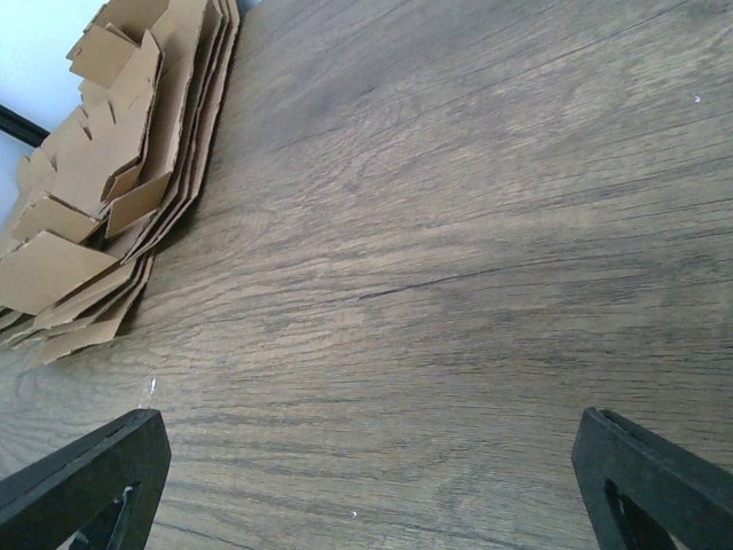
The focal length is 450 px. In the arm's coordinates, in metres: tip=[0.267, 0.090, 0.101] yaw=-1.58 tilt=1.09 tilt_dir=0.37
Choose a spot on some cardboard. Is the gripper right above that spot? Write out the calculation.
Cardboard: at (49, 266)
Going straight down, the gripper lands at: (518, 477)
Offset right in the picture ≈ -0.354 m
Offset up in the picture ≈ 0.178 m
Picture right, in the arm's axes = (cos(yaw), sin(yaw)) = (cos(-1.58), sin(-1.58)) = (-0.009, -1.000)
Picture up, in the arm's axes = (-sin(yaw), cos(yaw)) = (1.000, -0.009)
Move = offset right × picture right + offset up × picture up = -0.354 × (-0.009, -1.000) + 0.178 × (1.000, -0.009) = (0.181, 0.352) m
Goal = tip + move = (0.267, 0.090) + (0.181, 0.352) = (0.448, 0.442) m
Distance to move = √(0.181² + 0.352²) = 0.396 m
Lined up (within 0.02 m)? 0.396 ≥ 0.02, so no
